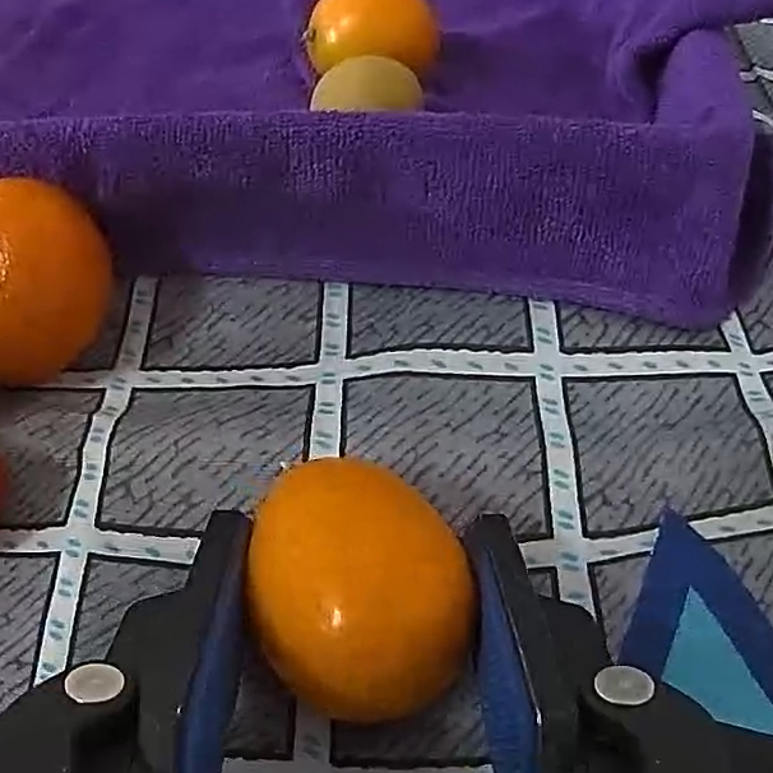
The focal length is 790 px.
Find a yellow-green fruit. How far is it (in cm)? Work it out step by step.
Pixel: (369, 80)
Edges: (316, 83), (420, 83)
Size in the image = 420 - 316 = 104 px
Actual size ≈ 2.4 cm
Distance = focal length * actual size / size in the image = 790 * 2.4 / 104 = 18.2 cm
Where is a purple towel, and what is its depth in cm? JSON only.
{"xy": [106, 29], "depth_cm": 24.1}
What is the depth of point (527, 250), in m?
0.152
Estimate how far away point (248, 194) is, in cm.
15.1
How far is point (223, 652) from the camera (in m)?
0.090
